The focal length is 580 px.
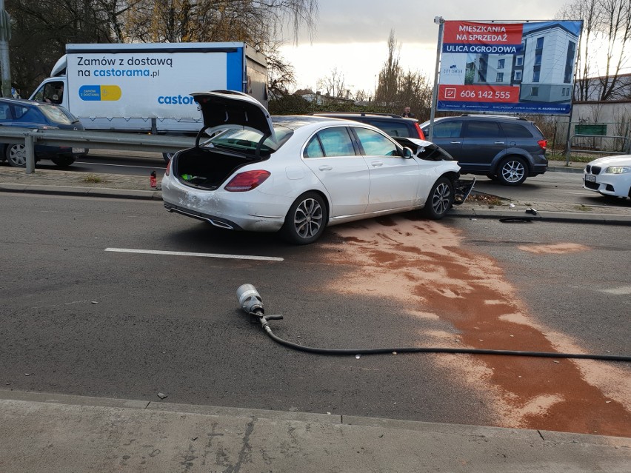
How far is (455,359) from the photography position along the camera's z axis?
441 centimetres

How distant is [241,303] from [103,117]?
17.2m

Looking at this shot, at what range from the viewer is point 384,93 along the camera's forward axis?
128 feet

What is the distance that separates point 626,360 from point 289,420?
2796mm

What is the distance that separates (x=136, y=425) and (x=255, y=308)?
1783 millimetres

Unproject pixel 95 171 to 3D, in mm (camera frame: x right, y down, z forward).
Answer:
(-5519, -1638, 14680)

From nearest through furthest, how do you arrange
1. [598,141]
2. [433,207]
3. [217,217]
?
[217,217]
[433,207]
[598,141]

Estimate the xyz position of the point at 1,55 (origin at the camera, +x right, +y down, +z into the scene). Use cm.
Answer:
(-1131, -650, 2102)

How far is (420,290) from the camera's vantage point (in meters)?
5.96

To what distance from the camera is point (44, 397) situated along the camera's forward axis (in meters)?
3.47

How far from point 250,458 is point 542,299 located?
13.0ft

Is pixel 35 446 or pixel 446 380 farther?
pixel 446 380

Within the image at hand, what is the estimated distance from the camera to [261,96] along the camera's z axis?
21.5m

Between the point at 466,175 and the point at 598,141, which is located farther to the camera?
the point at 598,141

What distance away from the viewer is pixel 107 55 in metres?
19.8

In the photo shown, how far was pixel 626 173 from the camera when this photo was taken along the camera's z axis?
12109 millimetres

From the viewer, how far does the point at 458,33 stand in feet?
71.1

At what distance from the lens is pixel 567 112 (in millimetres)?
22828

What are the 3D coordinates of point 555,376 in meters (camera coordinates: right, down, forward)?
(1.72, 1.00, 4.18)

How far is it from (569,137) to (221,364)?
2287 centimetres

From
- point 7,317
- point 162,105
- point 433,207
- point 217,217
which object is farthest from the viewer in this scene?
point 162,105

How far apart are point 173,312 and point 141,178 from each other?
25.5 feet

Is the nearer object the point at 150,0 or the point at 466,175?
the point at 466,175
